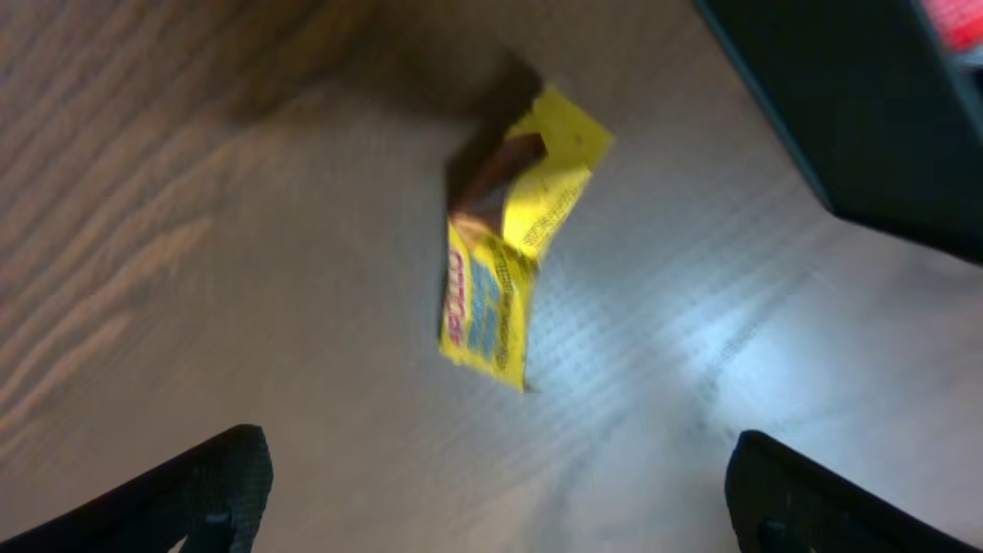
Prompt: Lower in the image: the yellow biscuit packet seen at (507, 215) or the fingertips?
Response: the fingertips

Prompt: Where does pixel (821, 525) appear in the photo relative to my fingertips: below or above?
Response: below

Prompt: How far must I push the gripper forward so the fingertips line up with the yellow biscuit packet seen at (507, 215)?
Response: 8.0 centimeters

